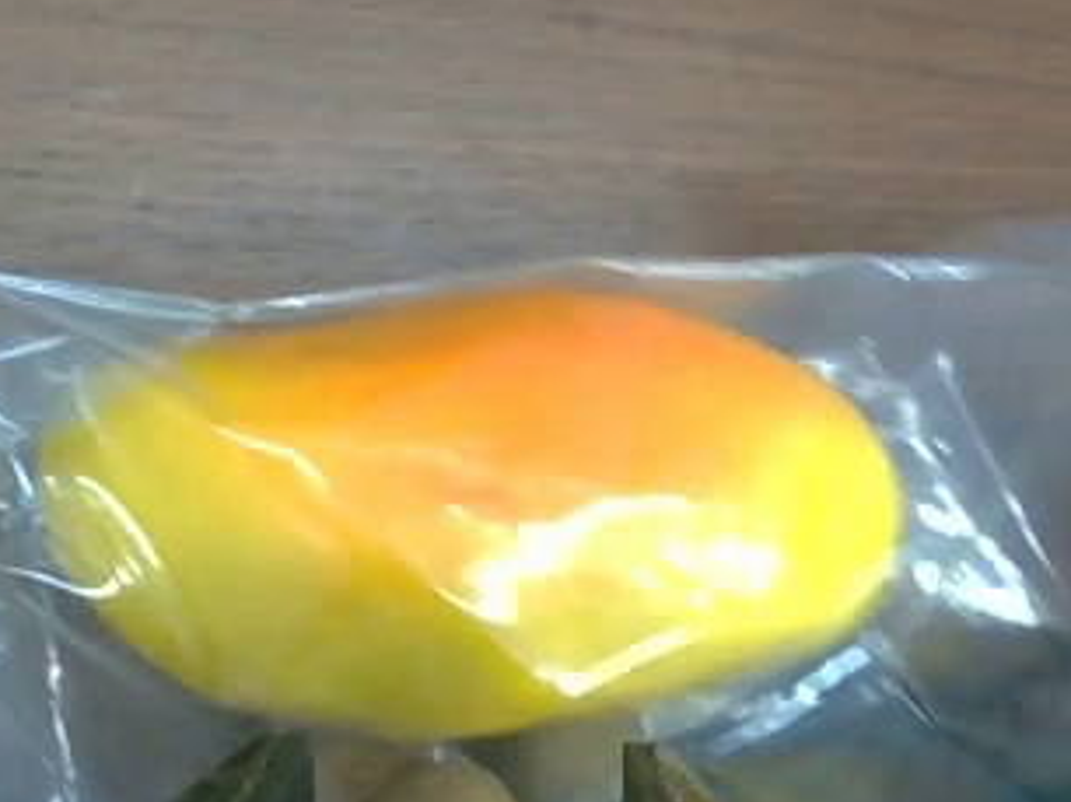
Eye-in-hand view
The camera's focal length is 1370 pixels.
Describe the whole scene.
A smooth fruit that looks like a mango, yellow with an orange blush, lies in shiny, wrinkled clear plastic. Brown wood grain fills the top of the picture. Parts of what seems to be a gripper show at the bottom edge.
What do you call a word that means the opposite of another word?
An antonym
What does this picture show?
It shows a yellow and orange mango-like fruit in clear plastic, with a wooden surface behind it.
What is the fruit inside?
Clear plastic wrapping
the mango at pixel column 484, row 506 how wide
2.3 inches
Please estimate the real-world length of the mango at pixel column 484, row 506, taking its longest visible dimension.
4.4 inches
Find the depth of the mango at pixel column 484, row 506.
6.5 inches
